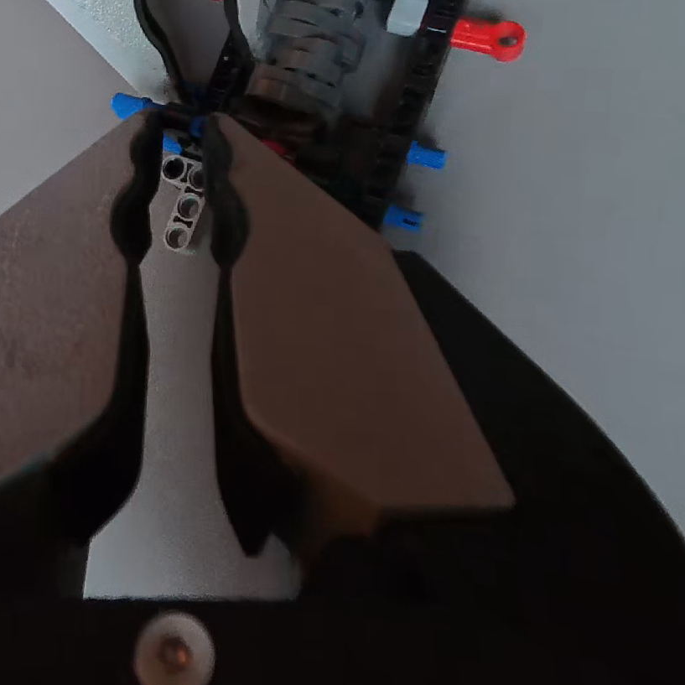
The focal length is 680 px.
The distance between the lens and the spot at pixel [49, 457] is 6.7 cm.
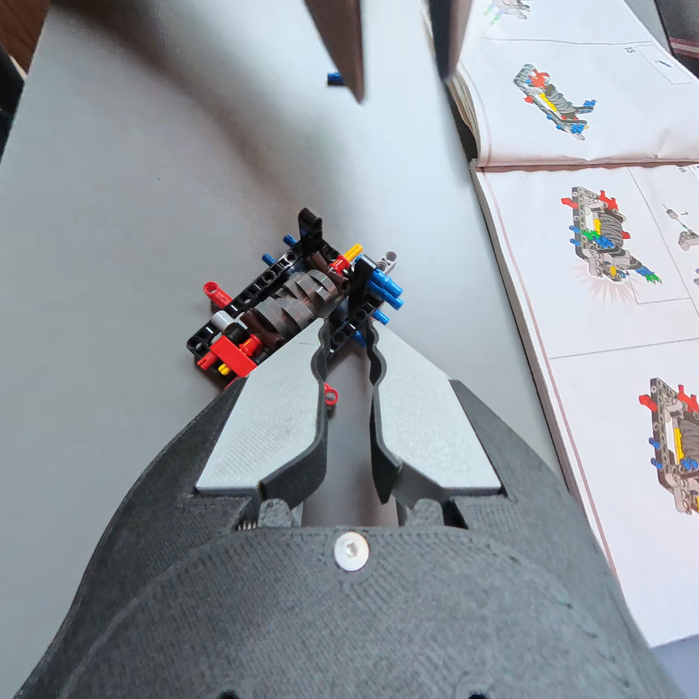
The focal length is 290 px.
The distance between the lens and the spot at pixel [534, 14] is 24.5 cm.
